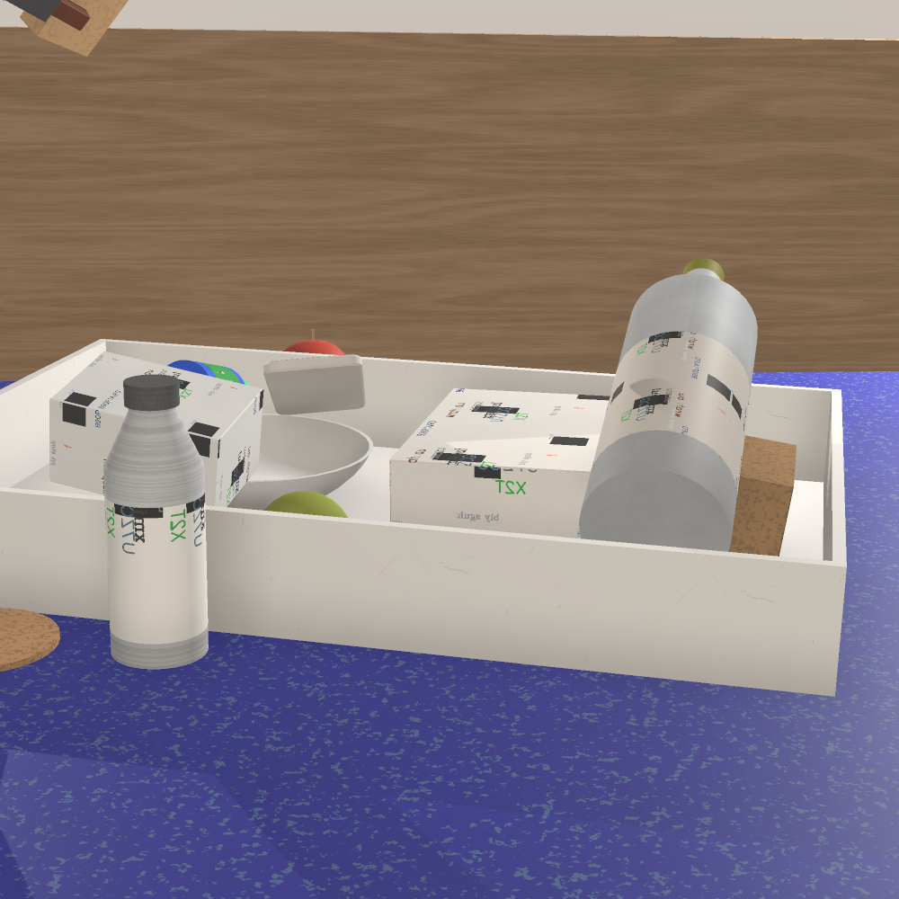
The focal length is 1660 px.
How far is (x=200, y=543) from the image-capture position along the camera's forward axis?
92.3cm

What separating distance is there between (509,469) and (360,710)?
0.26 metres

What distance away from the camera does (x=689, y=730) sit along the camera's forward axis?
2.827 ft

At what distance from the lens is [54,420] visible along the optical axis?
1.07 m

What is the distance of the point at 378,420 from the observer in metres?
1.34

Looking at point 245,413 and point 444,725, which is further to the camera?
point 245,413

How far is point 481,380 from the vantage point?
131.2 centimetres

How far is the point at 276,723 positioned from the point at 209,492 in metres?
0.24

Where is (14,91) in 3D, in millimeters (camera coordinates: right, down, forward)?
(-422, -347, 1614)

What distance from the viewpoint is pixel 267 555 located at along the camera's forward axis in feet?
3.14

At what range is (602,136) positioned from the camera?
1697mm

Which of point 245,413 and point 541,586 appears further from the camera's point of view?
point 245,413

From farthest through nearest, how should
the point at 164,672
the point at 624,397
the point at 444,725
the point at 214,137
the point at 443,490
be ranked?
1. the point at 214,137
2. the point at 443,490
3. the point at 624,397
4. the point at 164,672
5. the point at 444,725

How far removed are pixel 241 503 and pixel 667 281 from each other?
327mm

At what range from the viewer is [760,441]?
1.12 meters

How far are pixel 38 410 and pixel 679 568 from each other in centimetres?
57.0

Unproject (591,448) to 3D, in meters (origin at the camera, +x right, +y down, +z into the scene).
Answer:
(0.097, -0.001, 1.133)

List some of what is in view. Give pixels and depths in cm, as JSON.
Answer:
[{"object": "box", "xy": [763, 496], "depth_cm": 103.7}]
